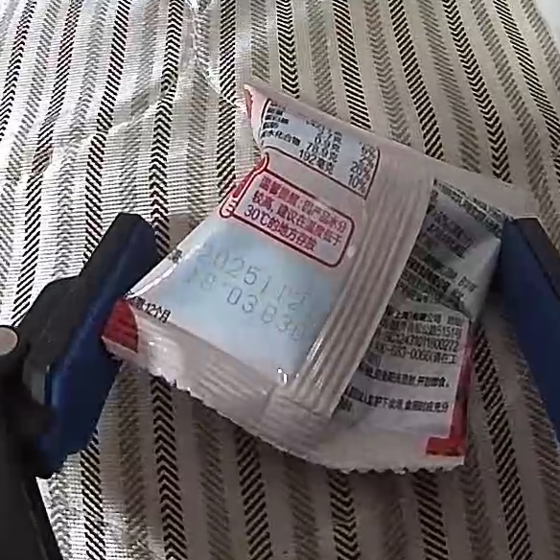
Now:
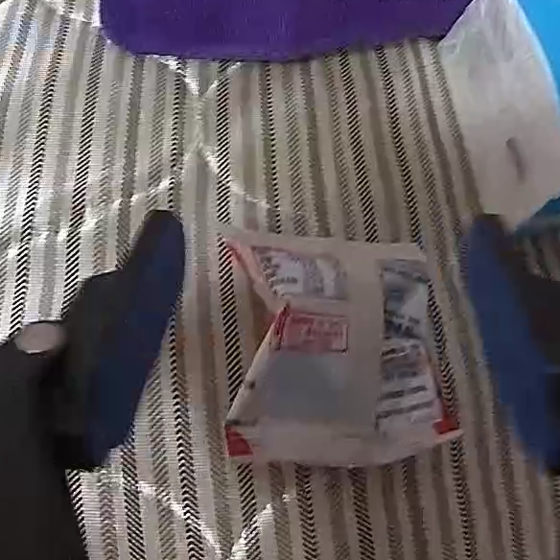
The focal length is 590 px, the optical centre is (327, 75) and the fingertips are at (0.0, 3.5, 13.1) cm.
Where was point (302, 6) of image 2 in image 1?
out of view
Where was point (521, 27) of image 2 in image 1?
out of view
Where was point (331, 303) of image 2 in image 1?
[356, 210]
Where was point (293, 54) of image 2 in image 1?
out of view
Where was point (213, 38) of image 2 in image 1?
out of view
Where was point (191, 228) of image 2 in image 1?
[182, 156]
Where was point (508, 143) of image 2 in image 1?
out of view
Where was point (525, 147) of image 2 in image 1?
out of view
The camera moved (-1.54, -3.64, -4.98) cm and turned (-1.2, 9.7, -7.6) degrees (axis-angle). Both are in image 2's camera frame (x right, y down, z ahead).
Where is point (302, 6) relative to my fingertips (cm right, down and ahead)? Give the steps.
Match in image 1: out of view, so can't triangulate
Estimated depth ≈ 20.6 cm
Right of the camera = (x − centre x) × depth / focal length = (302 − 327) × 20.6 / 590 = -0.9 cm
Down from the camera = (y − centre y) × depth / focal length = (6 − 75) × 20.6 / 590 = -2.4 cm
Offset = (right, down, depth) − fingertips = (-0.9, -2.4, 20.6) − (0.0, 3.5, 13.1) = (-0.9, -5.9, 7.5) cm
Between the fingers? no
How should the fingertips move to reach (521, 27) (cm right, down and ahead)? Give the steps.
Match in image 1: out of view, so can't triangulate
Estimated depth ≈ 18.5 cm
Right of the camera ≈ 6.3 cm
Down from the camera ≈ -1.6 cm
Offset = (right, down, depth) − fingertips = (6.3, -1.6, 18.5) − (0.0, 3.5, 13.1) = (6.3, -5.1, 5.4) cm
Between the fingers? no
